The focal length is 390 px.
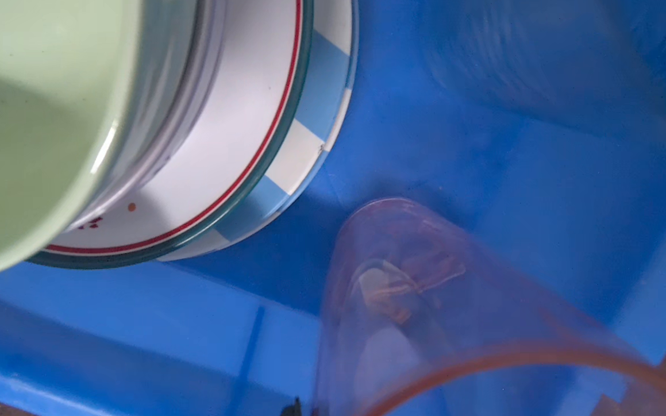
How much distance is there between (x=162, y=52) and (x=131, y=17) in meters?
0.013

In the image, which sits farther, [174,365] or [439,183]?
[439,183]

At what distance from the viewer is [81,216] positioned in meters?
0.080

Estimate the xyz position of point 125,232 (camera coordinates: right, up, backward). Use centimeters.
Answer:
(-9.3, -1.0, -16.7)

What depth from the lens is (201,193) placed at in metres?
0.163

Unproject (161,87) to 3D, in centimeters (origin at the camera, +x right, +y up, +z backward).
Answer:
(-3.7, 2.4, -8.0)

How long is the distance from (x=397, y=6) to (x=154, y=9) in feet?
0.470

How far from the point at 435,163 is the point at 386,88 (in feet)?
0.142

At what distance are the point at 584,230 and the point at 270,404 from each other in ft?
0.424

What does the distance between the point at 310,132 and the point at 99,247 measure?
105mm

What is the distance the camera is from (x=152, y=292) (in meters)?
0.180

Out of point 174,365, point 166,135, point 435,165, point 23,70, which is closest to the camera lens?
point 166,135

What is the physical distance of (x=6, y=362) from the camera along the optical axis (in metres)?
0.121

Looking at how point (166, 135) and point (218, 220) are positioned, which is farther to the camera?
point (218, 220)

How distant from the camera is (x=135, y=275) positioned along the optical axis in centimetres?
18.5

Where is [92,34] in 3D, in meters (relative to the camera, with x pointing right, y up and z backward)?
(-0.076, 0.051, -0.117)

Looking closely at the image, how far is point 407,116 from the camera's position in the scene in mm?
194

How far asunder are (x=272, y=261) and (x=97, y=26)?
0.129m

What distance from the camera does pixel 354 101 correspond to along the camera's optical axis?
0.191 meters

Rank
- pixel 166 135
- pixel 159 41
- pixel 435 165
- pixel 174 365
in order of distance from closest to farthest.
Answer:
pixel 159 41 → pixel 166 135 → pixel 174 365 → pixel 435 165

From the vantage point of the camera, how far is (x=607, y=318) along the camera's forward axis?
123mm

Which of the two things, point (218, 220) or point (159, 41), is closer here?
point (159, 41)

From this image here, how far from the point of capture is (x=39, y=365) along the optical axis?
12.5 cm
